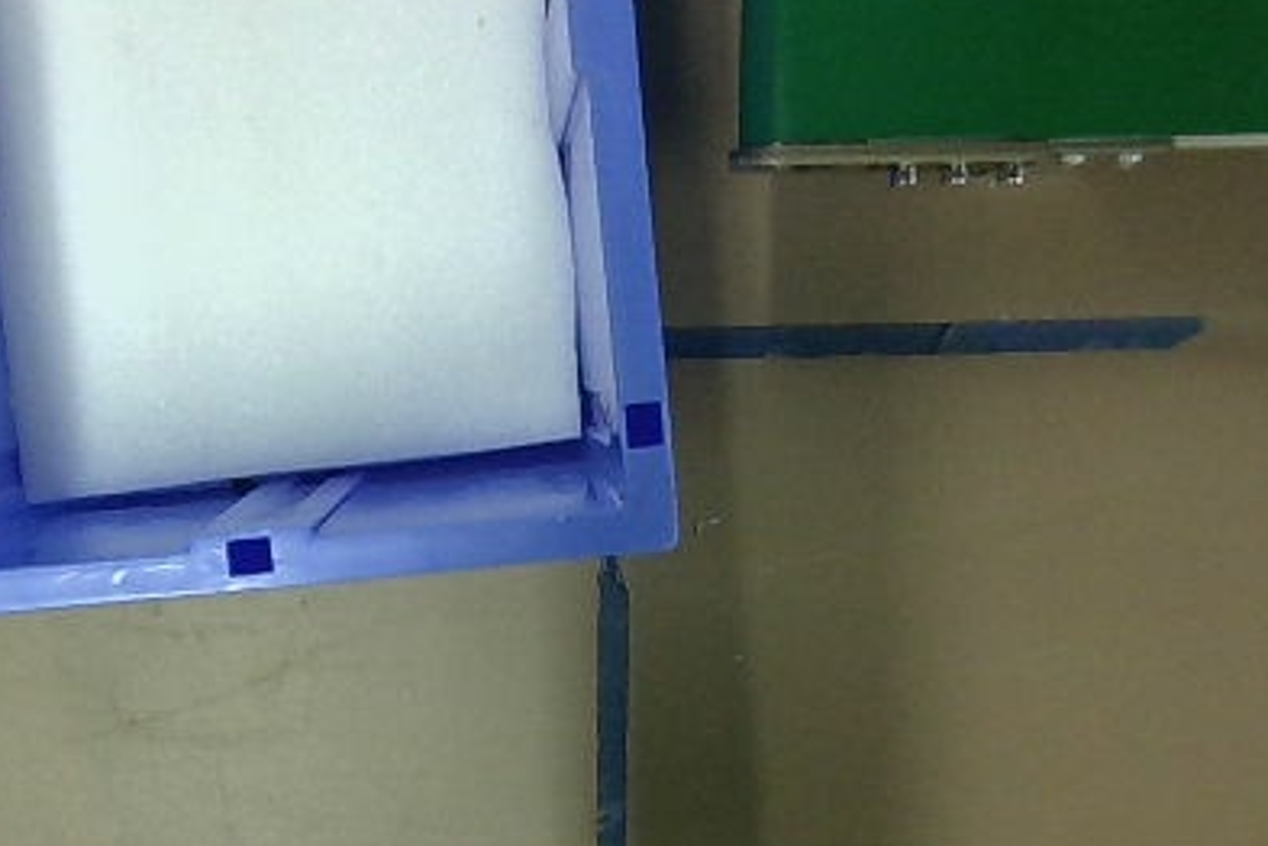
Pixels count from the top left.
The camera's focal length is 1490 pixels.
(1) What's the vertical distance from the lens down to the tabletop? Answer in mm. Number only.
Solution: 487
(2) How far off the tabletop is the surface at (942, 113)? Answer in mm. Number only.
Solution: 72
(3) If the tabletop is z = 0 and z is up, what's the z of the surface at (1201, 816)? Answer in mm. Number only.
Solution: 0
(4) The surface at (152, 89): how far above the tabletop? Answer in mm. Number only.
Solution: 39
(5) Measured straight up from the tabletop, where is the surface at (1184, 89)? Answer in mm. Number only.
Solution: 70
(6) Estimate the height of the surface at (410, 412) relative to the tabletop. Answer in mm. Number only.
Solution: 39
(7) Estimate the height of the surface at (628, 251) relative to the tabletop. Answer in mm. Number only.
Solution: 130
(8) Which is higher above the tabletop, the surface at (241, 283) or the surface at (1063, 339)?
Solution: surface at (241, 283)
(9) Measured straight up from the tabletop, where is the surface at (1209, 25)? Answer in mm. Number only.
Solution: 70
